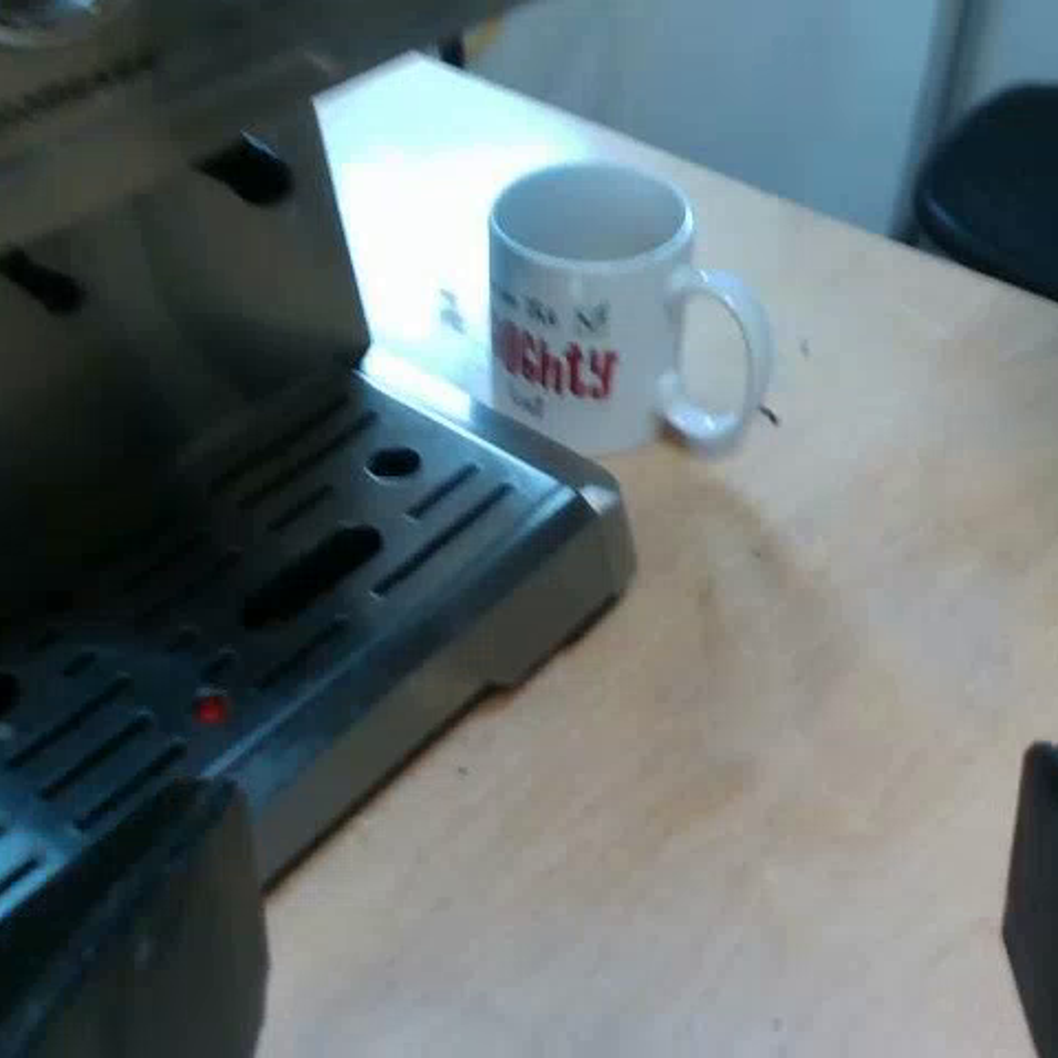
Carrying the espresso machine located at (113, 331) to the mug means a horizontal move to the right in the frame.
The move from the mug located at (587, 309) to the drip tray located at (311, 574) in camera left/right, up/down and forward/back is 87 mm to the left, 98 mm down and 71 mm back.
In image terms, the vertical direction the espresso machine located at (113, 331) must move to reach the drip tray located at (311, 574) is down.
